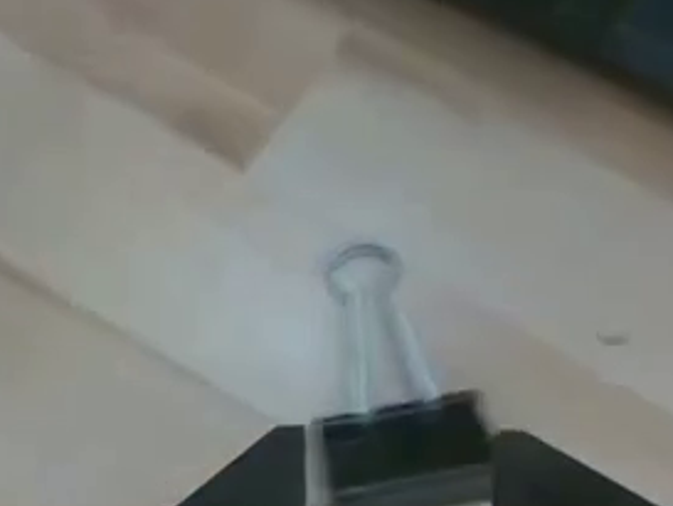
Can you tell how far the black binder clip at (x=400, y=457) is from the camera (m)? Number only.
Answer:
0.148
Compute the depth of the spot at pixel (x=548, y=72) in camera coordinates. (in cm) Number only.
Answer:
19.3
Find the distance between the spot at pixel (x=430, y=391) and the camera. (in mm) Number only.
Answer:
161
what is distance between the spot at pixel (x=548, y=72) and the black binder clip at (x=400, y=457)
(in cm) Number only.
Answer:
9.9
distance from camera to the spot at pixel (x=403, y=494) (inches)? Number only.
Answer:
5.7
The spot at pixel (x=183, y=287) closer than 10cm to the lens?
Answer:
Nope.
